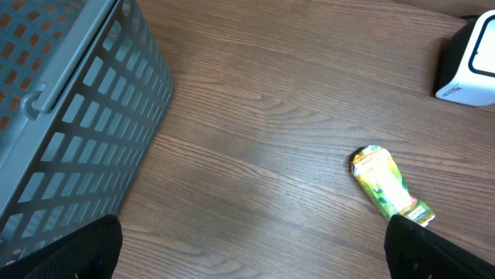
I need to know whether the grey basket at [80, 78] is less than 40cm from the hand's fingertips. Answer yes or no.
Yes.
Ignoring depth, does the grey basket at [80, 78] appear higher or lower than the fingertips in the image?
Higher.
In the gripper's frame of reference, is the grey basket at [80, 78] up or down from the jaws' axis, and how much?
29mm up.
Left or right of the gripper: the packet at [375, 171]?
Right.
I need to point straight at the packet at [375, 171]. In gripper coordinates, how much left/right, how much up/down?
198mm right, 143mm down.
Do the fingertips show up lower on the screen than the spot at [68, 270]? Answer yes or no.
No.
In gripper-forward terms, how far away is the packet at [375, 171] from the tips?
About 259mm.
